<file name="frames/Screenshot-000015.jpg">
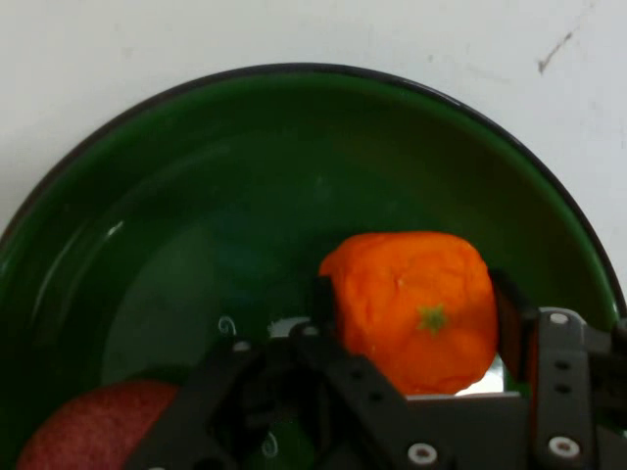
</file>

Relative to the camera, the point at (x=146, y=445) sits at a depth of 10.3 centimeters.
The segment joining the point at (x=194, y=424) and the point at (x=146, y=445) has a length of 1.0 centimeters.
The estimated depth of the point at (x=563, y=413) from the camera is 10.3 centimeters.
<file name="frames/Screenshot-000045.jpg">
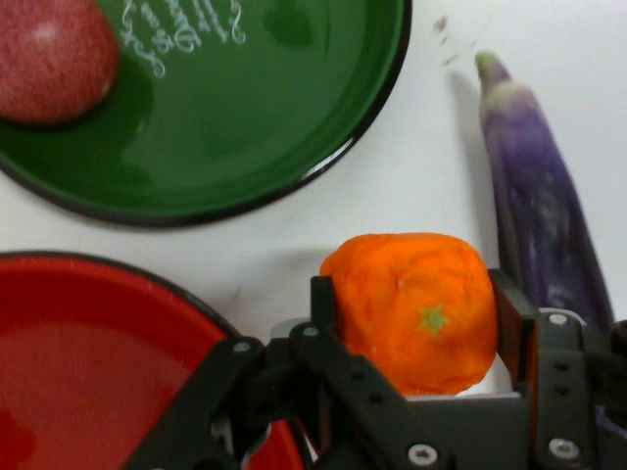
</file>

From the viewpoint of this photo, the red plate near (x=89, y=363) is 25.8 centimeters away.
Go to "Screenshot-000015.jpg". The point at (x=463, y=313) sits 17.5 centimeters from the camera.
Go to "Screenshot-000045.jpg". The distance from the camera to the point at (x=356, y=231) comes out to 30.0 centimeters.
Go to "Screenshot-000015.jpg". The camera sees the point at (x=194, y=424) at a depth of 11.0 centimeters.
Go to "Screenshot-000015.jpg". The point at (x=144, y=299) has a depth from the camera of 22.1 centimeters.
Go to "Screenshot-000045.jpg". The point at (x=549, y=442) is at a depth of 9.5 centimeters.
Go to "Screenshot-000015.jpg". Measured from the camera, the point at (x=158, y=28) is 20.8 centimeters away.
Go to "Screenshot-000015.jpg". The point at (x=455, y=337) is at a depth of 17.3 centimeters.
